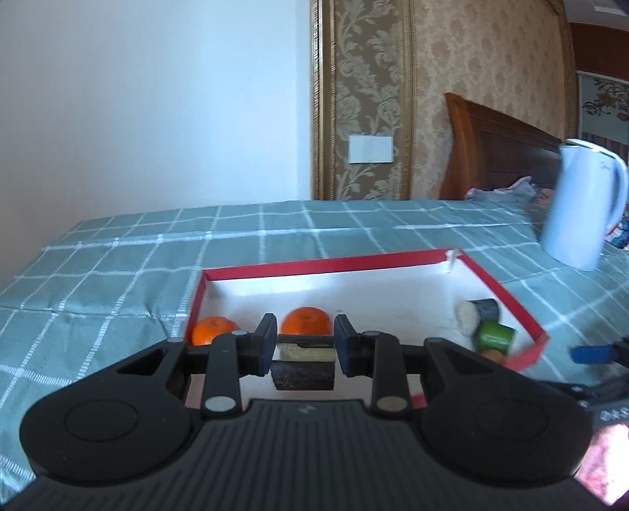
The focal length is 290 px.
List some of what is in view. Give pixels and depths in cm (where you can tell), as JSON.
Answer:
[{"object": "red tray", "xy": [419, 295], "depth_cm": 32.0}, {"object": "small brownish fruit", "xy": [493, 355]}, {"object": "white kettle", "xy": [582, 208]}, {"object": "green checked tablecloth", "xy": [118, 275], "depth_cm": 35.4}]

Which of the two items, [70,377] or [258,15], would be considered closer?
[70,377]

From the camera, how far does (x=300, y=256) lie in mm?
419

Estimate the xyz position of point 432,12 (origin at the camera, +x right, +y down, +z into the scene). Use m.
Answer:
(0.521, -0.976, 0.829)

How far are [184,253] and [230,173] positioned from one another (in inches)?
18.52

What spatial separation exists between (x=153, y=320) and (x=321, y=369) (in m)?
0.226

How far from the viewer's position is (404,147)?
0.953 metres

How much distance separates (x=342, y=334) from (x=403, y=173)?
0.983 meters

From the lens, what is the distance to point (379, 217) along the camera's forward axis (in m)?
0.568

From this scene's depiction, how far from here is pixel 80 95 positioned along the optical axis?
550 millimetres

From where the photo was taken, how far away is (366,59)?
770 mm

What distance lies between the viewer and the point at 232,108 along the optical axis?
2.486ft

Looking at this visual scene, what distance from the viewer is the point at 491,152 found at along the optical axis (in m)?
1.100

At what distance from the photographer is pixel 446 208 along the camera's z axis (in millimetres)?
629

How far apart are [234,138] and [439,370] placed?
84.2 centimetres

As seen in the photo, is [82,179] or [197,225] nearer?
[197,225]

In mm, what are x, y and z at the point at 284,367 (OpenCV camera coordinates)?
(-10, 55, 129)

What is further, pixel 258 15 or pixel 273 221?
pixel 258 15
